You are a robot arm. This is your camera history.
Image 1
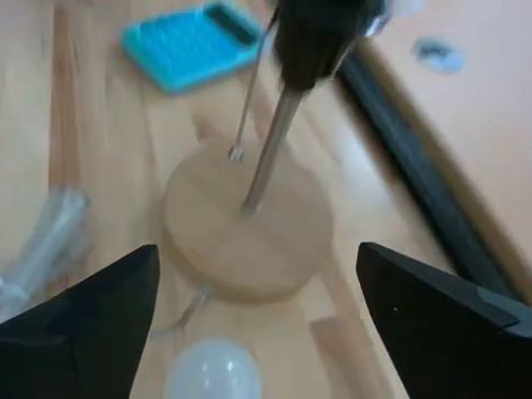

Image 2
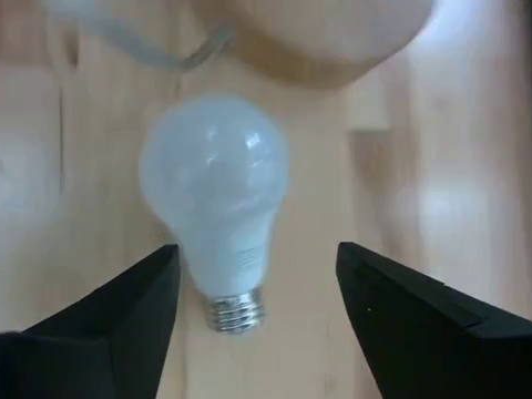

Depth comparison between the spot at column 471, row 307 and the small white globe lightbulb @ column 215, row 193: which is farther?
small white globe lightbulb @ column 215, row 193
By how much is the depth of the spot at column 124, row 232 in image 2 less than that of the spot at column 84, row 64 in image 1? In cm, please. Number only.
23
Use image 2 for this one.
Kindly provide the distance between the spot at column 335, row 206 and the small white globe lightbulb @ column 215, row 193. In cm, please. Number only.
8
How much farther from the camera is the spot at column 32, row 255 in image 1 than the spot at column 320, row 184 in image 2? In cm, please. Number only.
6
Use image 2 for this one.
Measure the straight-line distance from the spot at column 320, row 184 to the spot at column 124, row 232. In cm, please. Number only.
10
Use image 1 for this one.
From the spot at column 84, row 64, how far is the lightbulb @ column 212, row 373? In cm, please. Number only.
35
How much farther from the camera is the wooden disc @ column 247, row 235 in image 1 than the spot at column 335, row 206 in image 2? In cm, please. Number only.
8
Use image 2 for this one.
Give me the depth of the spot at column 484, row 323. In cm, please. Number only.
7
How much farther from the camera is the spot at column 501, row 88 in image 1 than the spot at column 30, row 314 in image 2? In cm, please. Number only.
42
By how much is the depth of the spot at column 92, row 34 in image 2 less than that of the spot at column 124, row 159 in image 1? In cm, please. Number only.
17
